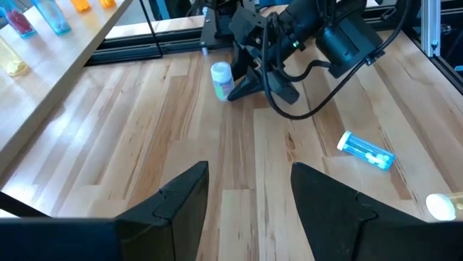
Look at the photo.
The physical width of the cap at pixel (221, 69) comes out to 3.1 centimetres.
To fit around the blue bottle at pixel (357, 147), the fingers should spread 2.2 centimetres.
